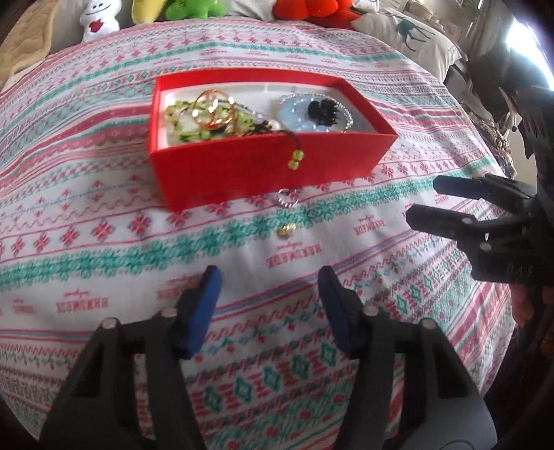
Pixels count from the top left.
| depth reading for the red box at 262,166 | 128 millimetres |
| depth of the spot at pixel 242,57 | 252 millimetres |
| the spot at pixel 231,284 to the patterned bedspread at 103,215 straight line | 100 millimetres |
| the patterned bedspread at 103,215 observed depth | 114 millimetres |
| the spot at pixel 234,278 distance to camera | 122 millimetres |
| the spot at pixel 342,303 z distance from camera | 82 millimetres |
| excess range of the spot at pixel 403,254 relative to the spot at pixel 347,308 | 72 millimetres |
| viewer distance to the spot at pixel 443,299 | 129 millimetres |
